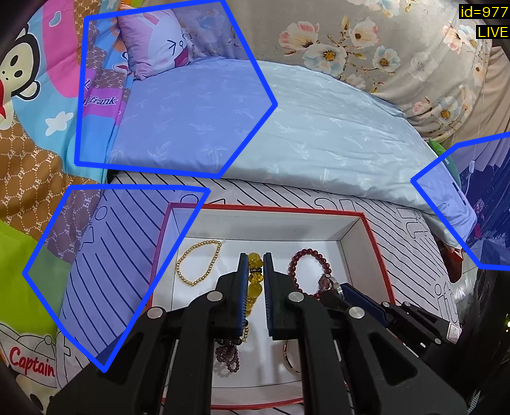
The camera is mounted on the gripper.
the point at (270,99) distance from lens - 18.9 inches
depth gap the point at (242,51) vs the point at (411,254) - 18.2 inches
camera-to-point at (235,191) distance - 11.4 inches
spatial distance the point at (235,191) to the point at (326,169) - 6.1 inches
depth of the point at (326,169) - 12.2 inches
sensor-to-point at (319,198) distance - 12.2 inches
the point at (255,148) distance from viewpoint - 12.3 inches
